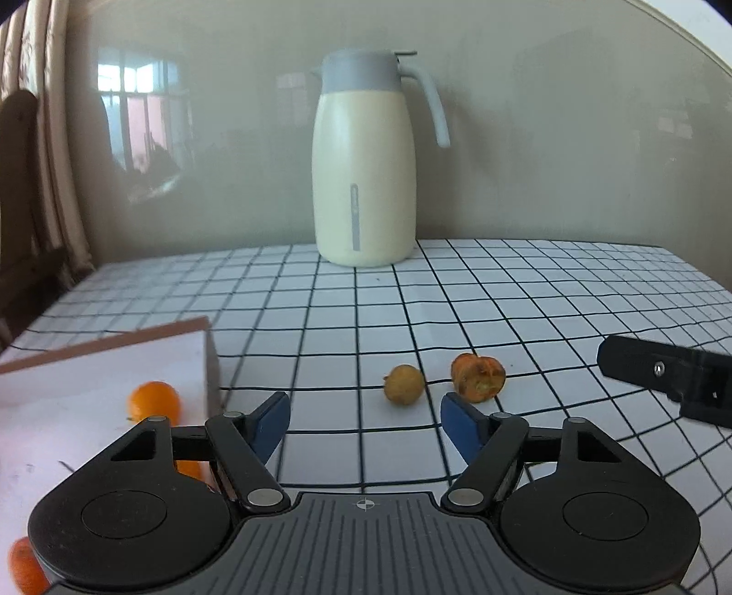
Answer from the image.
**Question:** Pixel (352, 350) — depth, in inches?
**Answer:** 10.9 inches

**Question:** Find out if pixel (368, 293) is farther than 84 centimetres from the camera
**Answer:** no

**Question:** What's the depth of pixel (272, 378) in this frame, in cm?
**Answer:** 24.8 centimetres

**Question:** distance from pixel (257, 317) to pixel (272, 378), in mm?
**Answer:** 99 millimetres

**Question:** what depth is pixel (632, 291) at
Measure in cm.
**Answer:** 35.5 centimetres

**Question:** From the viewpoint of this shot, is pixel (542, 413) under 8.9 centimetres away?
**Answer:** no

